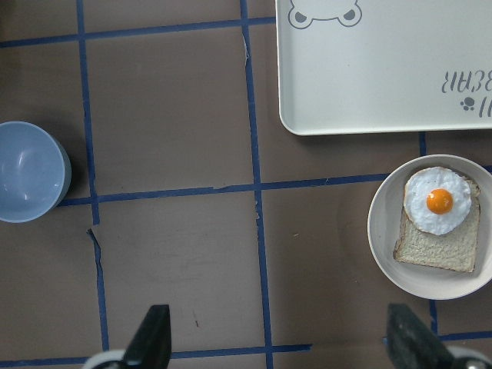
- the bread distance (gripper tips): 43 cm.
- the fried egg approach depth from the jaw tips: 32 cm.
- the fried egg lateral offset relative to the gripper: Right: 24 cm.
